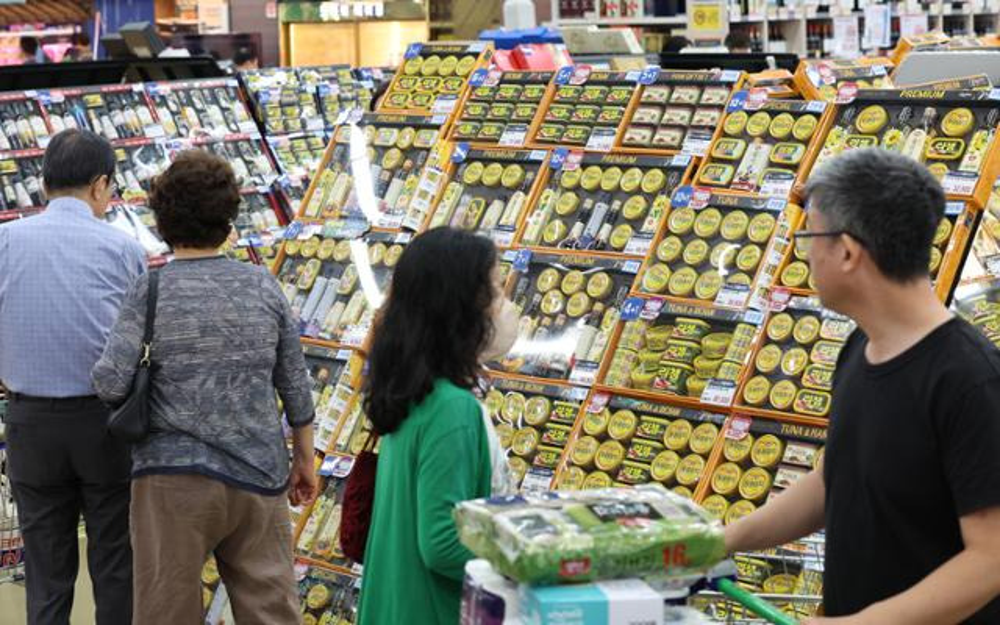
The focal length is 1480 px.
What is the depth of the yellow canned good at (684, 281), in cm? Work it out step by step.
Edges: (668, 280), (696, 280)
True size ~ 8.6 cm
Size in the image = 696 - 668 = 28 px
Depth = focal length * true size / size in the image = 1480 * 8.6 / 28 = 454.6 cm
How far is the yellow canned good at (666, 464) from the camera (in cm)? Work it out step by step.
Edges: (672, 450), (656, 481)
True size ~ 10.1 cm
Size in the image = sqrt((672 - 656)**2 + (481 - 450)**2) = 35 px
Depth = focal length * true size / size in the image = 1480 * 10.1 / 35 = 427.1 cm
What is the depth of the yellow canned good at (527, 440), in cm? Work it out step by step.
Edges: (524, 427), (524, 457)
True size ~ 9.4 cm
Size in the image = 457 - 427 = 30 px
Depth = focal length * true size / size in the image = 1480 * 9.4 / 30 = 463.7 cm
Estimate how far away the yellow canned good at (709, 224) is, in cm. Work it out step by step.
Edges: (707, 208), (707, 237)
True size ~ 9.4 cm
Size in the image = 237 - 208 = 29 px
Depth = focal length * true size / size in the image = 1480 * 9.4 / 29 = 479.7 cm
